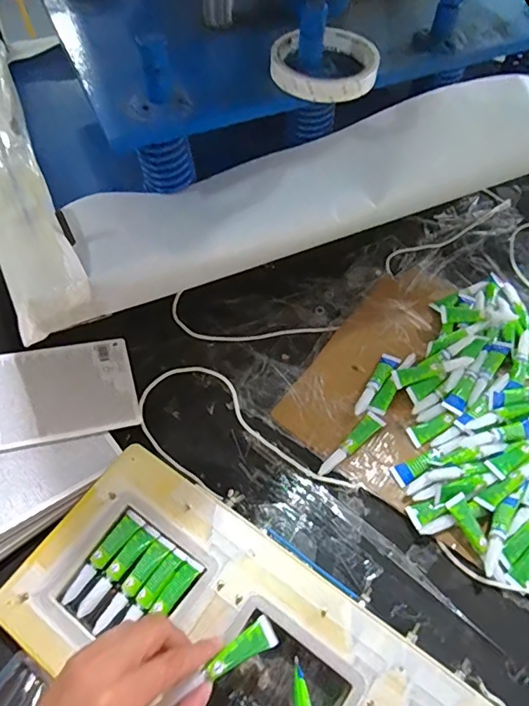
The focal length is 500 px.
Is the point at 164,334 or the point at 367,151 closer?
the point at 367,151

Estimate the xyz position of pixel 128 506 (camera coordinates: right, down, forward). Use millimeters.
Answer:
(-115, 130, 422)

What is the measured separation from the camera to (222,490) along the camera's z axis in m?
0.467

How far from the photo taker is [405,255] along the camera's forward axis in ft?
2.030

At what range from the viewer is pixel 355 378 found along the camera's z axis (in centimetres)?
52.7

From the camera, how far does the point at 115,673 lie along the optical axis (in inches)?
11.24

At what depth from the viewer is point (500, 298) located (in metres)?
0.574

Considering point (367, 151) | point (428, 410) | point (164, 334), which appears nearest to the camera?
point (367, 151)

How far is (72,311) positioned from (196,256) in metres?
0.112

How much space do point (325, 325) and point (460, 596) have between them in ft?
0.966

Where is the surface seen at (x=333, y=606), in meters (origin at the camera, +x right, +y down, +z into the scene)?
(0.054, 0.197, 0.386)

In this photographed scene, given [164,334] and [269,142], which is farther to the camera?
[164,334]

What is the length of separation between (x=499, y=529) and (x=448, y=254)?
34.1cm

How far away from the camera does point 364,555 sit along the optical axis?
1.448ft

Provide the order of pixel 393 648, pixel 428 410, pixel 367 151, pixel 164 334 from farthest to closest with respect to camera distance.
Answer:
pixel 164 334 → pixel 428 410 → pixel 367 151 → pixel 393 648

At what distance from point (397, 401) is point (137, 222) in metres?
0.301

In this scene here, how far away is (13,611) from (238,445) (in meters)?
0.227

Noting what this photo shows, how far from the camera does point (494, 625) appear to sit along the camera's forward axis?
0.414 meters

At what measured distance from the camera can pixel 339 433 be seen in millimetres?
492

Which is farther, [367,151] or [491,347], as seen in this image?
[491,347]

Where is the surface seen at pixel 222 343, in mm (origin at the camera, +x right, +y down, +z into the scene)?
(-47, -11, 551)

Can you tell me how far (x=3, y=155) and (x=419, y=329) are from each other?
1.493ft

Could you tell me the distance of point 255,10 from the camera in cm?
47.2
